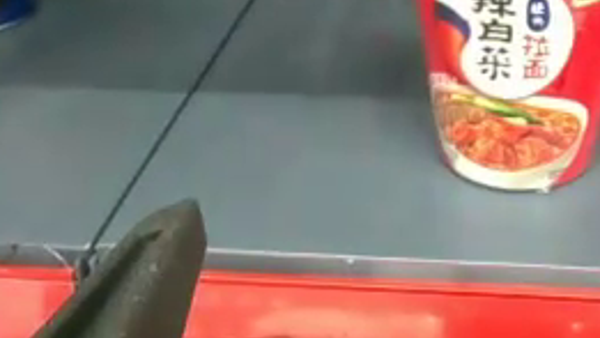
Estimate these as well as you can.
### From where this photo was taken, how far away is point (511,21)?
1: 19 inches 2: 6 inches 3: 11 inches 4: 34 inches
3

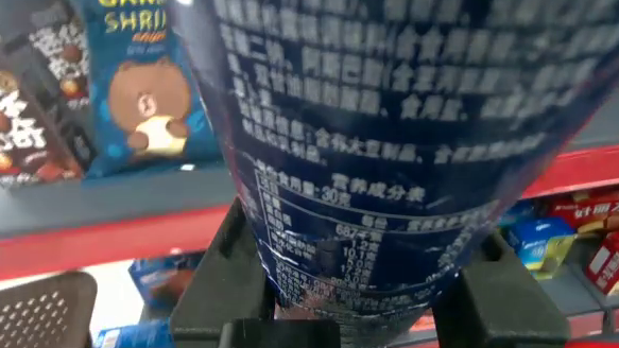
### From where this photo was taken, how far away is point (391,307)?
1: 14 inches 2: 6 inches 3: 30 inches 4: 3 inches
4

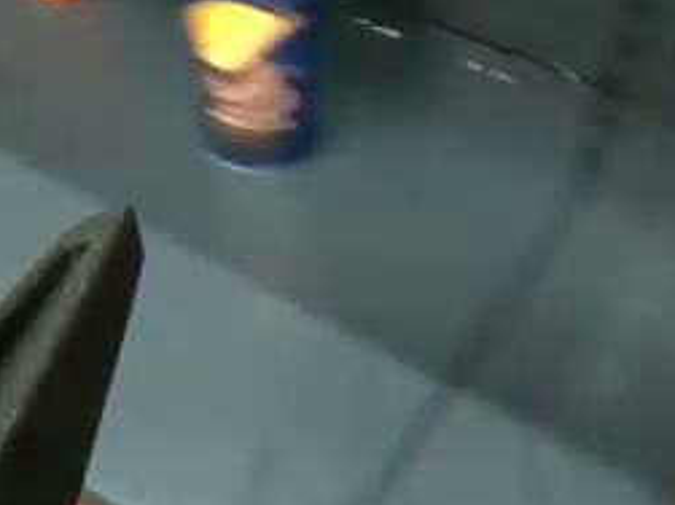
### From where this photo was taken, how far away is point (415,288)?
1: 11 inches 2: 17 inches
2

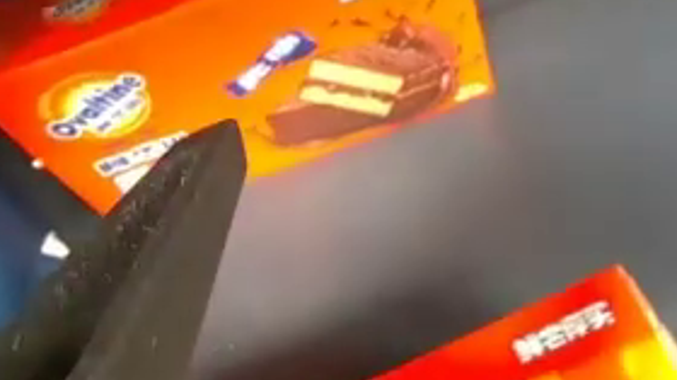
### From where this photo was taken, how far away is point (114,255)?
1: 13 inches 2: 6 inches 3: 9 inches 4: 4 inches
4

